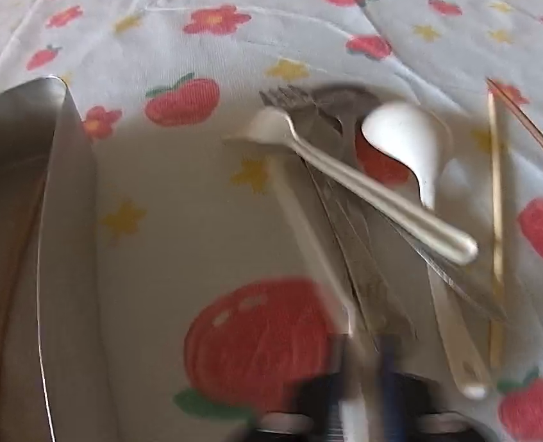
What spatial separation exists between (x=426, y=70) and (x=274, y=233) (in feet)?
0.570

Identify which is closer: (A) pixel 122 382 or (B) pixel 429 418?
(B) pixel 429 418

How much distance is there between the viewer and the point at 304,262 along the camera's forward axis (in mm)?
177

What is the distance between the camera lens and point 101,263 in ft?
0.592

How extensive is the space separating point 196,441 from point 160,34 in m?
0.289

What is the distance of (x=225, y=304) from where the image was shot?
0.550 feet

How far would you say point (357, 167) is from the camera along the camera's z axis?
20.1 cm

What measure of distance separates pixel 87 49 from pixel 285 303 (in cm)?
27.6

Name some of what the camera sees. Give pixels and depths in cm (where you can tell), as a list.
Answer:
- white fork [382,203]: 17.9 cm
- metal tray [68,196]: 15.8 cm
- white plastic spoon [356,438]
- pale chopstick [497,210]: 18.6 cm
- white soup spoon [408,139]: 18.9 cm

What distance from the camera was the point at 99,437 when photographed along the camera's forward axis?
0.381ft

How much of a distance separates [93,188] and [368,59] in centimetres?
20.2

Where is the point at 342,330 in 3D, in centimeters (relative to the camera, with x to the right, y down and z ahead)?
(2.9, 4.6, 15.9)

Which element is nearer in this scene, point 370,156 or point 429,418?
point 429,418

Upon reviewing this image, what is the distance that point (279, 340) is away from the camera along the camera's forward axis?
0.158 meters

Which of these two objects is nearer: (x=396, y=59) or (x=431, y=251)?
(x=431, y=251)

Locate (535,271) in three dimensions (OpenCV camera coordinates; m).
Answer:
(0.134, 0.025, 0.168)

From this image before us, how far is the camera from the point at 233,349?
0.513 ft

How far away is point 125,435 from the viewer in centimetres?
13.7
